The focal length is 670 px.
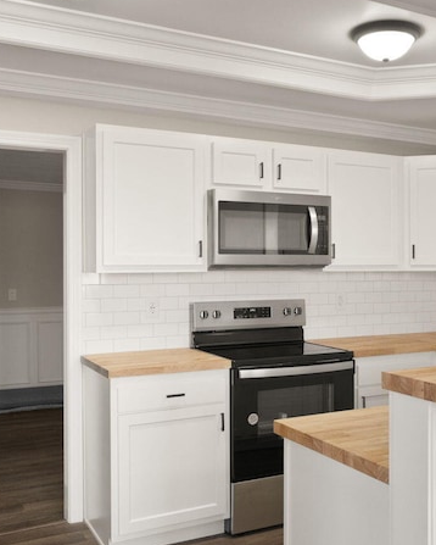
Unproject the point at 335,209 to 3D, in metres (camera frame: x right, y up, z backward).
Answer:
(0.75, 0.40, -4.22)

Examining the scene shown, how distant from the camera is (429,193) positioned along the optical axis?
14.4 ft

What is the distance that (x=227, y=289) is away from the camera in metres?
4.20

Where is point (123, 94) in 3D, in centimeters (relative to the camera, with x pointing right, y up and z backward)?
(-52, 99, -380)

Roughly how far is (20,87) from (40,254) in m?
4.15

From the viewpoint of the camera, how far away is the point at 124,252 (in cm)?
363

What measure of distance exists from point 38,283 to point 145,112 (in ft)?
13.1

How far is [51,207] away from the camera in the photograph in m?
7.62

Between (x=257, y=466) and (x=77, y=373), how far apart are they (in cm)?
113

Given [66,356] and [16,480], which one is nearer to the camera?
[66,356]

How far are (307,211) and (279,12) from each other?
1353mm

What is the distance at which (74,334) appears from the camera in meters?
3.84

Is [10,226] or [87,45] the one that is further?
[10,226]

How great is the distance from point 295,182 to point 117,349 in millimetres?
1441

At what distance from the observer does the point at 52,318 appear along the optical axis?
7.59 metres

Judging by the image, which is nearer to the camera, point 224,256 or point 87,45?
point 87,45

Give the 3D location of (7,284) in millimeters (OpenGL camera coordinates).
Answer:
(-2238, -130, -7440)

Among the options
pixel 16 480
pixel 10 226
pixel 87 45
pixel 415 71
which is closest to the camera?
pixel 87 45

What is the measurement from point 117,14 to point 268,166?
4.30 feet

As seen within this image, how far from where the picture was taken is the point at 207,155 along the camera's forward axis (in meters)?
3.82

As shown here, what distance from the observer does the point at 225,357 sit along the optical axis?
3.63 m

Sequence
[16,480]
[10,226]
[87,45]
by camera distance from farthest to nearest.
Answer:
1. [10,226]
2. [16,480]
3. [87,45]

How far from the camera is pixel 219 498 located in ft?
11.5
